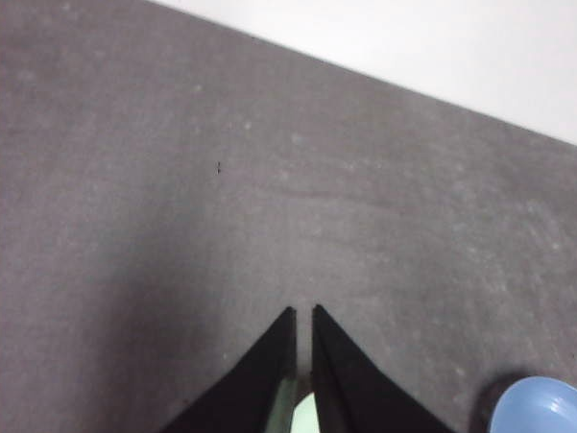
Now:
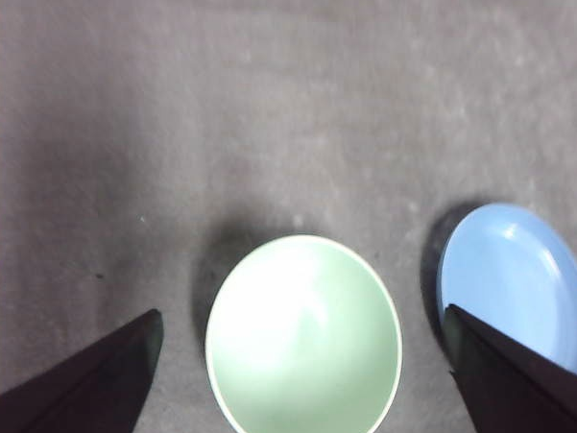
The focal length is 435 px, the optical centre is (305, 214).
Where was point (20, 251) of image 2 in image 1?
[130, 372]
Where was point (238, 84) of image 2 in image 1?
[310, 251]
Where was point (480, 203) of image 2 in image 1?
[526, 374]
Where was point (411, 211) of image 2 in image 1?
[458, 376]
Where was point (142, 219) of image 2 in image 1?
[225, 356]
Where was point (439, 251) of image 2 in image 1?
[486, 418]
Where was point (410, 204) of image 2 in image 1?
[457, 368]
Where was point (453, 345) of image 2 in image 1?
on the gripper
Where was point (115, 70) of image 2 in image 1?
[221, 237]
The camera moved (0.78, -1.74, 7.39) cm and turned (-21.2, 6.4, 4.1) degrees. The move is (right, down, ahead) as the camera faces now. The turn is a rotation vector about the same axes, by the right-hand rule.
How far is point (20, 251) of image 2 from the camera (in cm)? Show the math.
Match in image 1: (130, 372)
Lens distortion: small
Without the rotation = (130, 372) rotated by (21.2, -6.4, -4.1) degrees = (91, 221)
Parallax in x = 91 − 20 = 71 px
Pixels from centre = 91 − 305 = -214 px
Depth = (focal length × move right − pixels from centre × move ahead) / parallax = (435 × 0.78 − (-214) × 7.39) / 71 = (339.3 − (-1581.46)) / 71 = 1920.76 / 71 = 27.1 cm
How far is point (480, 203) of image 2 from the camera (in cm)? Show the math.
Match in image 1: (526, 374)
Lens distortion: small
Without the rotation = (526, 374) rotated by (21.2, -6.4, -4.1) degrees = (462, 190)
Parallax in x = 462 − 480 = -18 px
Pixels from centre = 462 − 305 = 157 px
Depth = (focal length × move right − pixels from centre × move ahead) / parallax = (435 × 0.78 − 157 × 7.39) / (-18) = (339.3 − 1160.23) / (-18) = -820.93 / (-18) = 45.6 cm
